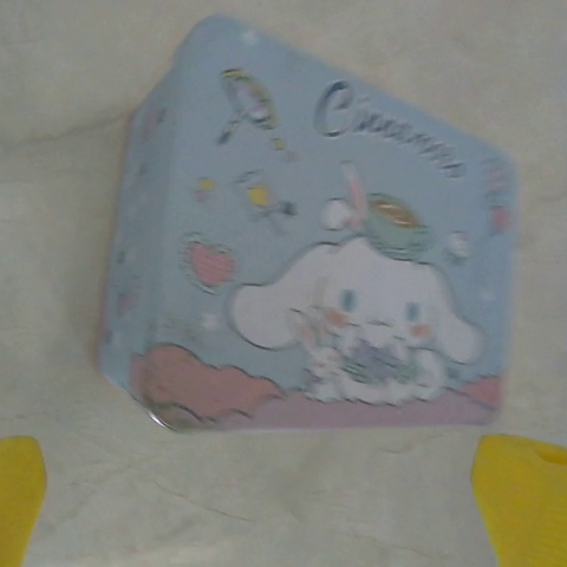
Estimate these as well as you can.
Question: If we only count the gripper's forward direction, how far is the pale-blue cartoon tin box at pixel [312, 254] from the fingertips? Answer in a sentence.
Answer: Depth-wise, along the approach, the pale-blue cartoon tin box lies in front of the fingers by 8.0cm.

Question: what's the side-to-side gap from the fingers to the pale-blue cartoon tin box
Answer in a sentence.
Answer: The TCP must translate sideways to align with the pale-blue cartoon tin box, by 1.9cm right.

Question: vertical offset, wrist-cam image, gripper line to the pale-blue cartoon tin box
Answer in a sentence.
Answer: In the wrist camera image, the vertical offset of the pale-blue cartoon tin box from the gripper's pointing line is 1.2cm up.

